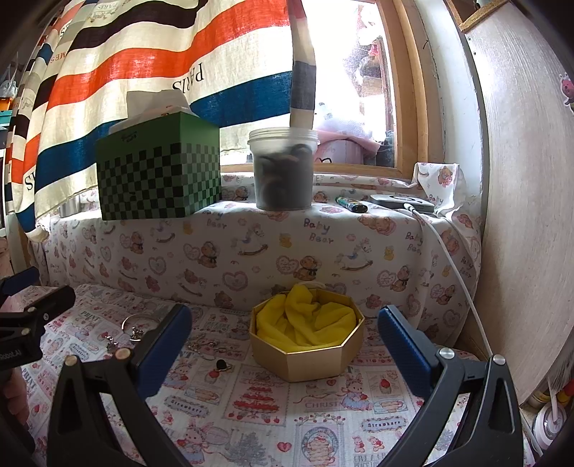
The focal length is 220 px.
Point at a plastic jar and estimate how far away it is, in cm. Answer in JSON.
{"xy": [283, 153], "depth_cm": 24.9}
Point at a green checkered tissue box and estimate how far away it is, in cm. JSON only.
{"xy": [158, 167], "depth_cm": 22.5}
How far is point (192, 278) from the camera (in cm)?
29.5
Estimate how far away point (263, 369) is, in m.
0.20
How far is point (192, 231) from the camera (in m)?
0.27
